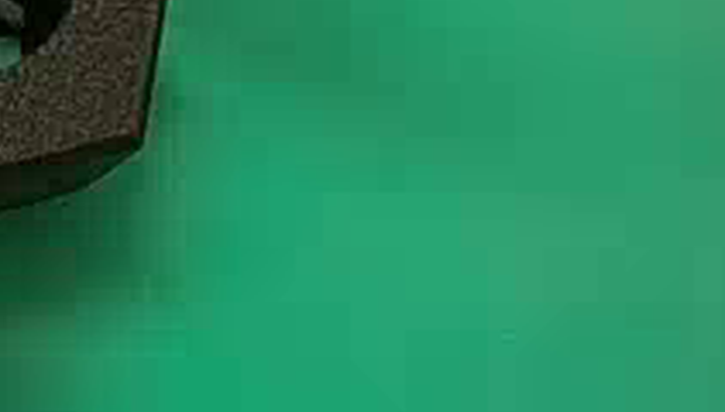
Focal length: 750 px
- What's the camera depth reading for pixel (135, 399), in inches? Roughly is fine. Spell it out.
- nine inches
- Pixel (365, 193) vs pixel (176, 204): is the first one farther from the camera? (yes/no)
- yes
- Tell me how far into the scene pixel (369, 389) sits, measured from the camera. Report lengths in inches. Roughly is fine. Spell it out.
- ten inches
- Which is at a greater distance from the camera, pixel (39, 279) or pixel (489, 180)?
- pixel (489, 180)
